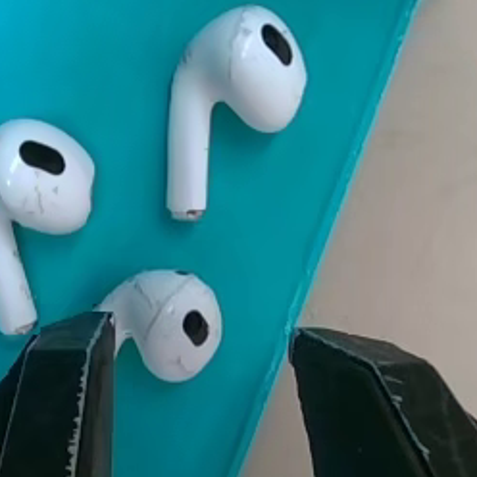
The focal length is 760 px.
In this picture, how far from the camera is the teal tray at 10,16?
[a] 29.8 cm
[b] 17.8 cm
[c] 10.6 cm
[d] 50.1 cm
c

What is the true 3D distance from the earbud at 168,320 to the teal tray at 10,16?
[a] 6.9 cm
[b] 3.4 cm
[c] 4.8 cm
c

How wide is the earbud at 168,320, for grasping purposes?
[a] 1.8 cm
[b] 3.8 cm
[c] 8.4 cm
a

